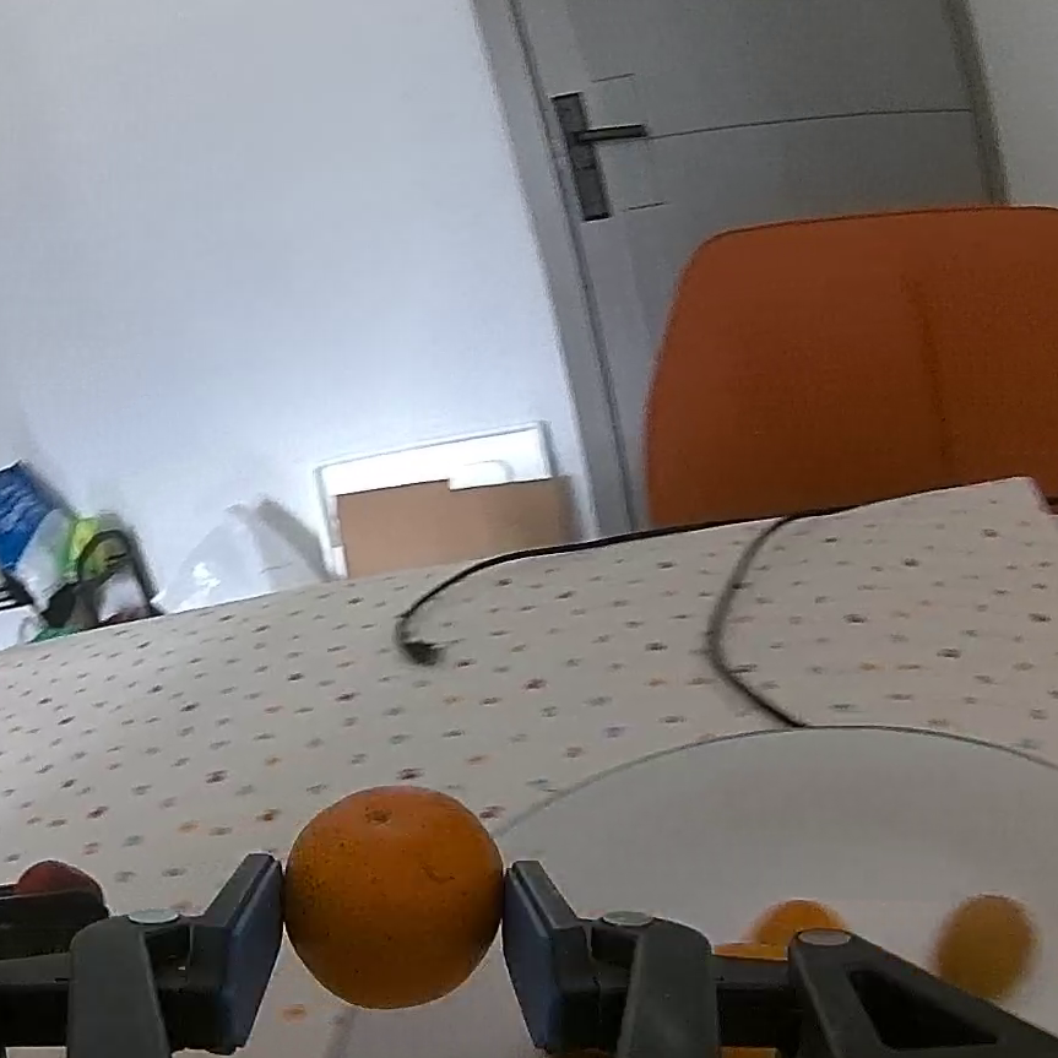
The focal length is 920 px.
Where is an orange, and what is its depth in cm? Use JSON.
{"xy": [395, 874], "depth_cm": 12.8}
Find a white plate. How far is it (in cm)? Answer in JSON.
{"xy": [885, 824], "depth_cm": 22.3}
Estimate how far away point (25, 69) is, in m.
1.494
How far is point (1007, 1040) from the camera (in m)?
0.062
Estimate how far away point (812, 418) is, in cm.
59.3
